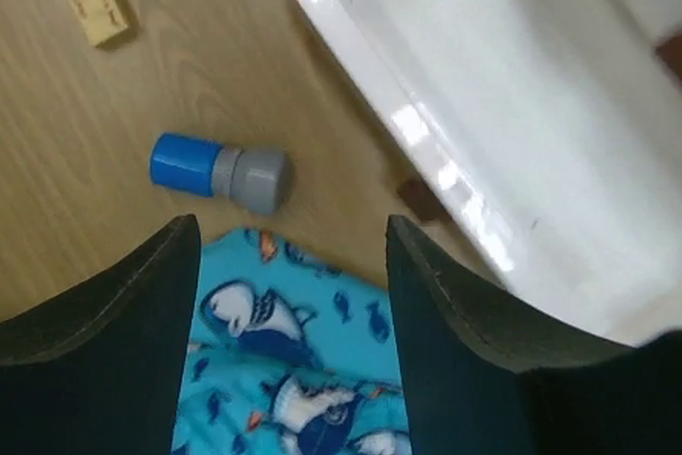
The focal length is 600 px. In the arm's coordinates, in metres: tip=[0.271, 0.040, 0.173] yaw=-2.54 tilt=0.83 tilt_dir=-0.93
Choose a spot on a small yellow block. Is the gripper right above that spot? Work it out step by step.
Small yellow block: pixel (98, 9)
Where the gripper would land: (316, 176)
Gap right in the picture ~ -0.108 m
Gap up in the picture ~ 0.086 m
Picture right, in the arm's axes = (cos(yaw), sin(yaw)) = (cos(-2.54), sin(-2.54)) = (-0.824, -0.566)
Picture up, in the arm's axes = (-sin(yaw), cos(yaw)) = (0.566, -0.824)
Move = gap right * picture right + gap up * picture up = -0.108 * (-0.824, -0.566) + 0.086 * (0.566, -0.824) = (0.138, -0.010) m
Target = tip + move = (0.271, 0.040) + (0.138, -0.010) = (0.409, 0.030) m
Length of the move = sqrt(0.138**2 + (-0.010)**2) = 0.138 m
Lined up (within 0.02 m)? 0.138 >= 0.02, so no
